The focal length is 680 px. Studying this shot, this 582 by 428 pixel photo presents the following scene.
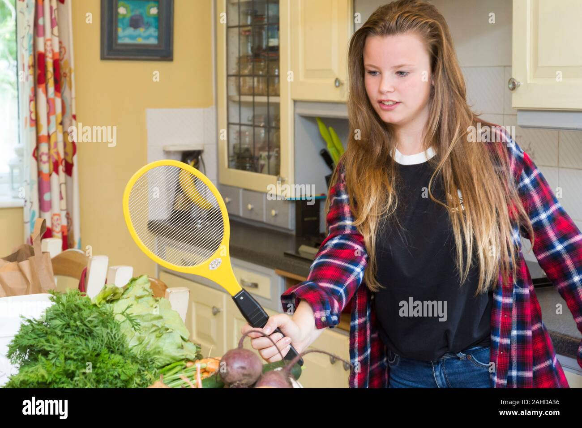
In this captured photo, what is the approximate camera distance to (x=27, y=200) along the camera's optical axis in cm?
282

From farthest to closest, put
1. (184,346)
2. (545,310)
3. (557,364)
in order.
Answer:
(545,310) > (557,364) > (184,346)

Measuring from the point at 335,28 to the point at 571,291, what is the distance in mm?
1518

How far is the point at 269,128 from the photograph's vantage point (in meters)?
2.96

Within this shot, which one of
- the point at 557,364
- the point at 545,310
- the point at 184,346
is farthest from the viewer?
the point at 545,310

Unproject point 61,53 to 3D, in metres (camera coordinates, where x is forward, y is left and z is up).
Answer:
(2.86, 0.97, 0.68)

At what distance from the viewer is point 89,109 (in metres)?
3.06

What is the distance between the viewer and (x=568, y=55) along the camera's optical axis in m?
1.60

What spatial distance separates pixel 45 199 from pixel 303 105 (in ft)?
3.77

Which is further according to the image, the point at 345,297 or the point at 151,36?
the point at 151,36

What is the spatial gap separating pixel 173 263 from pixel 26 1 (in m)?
2.09

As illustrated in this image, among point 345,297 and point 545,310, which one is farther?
point 545,310

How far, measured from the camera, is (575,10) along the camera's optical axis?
1.56 metres

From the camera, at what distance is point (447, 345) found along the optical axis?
1.22 m

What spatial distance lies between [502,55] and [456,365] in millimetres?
1275

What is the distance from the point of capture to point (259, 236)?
2.94 m

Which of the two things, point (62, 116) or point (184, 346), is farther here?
point (62, 116)

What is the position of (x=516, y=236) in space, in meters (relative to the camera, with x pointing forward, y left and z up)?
(1.25, -0.42, -0.04)

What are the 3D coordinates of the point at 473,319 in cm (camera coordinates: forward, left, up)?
(124, -33, -19)

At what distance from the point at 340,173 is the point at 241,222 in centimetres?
191

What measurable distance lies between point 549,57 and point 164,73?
6.70ft

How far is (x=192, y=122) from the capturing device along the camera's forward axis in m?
3.33

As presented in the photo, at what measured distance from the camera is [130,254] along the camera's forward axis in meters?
3.24
